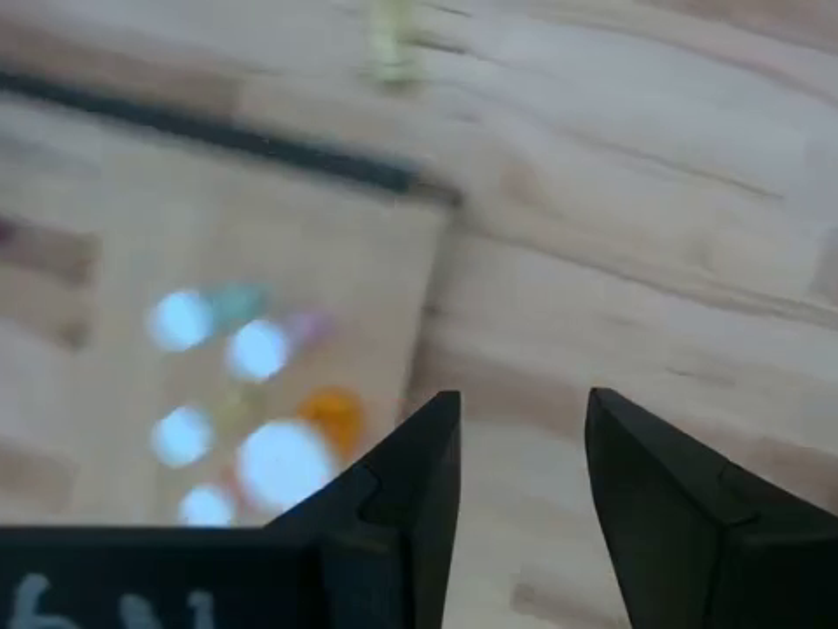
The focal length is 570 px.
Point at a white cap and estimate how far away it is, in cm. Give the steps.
Position in the image: (283, 462)
Endpoints: (242, 490), (321, 437)
Size in pixels = sqrt((321 - 242)^2 + (490 - 437)^2) = 95 px
Real size ≈ 4.8 cm
Depth = focal length * real size / size in pixels = 570 * 4.8 / 95 = 28.8 cm
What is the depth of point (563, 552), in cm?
38.4
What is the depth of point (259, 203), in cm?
31.9
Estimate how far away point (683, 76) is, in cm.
32.6
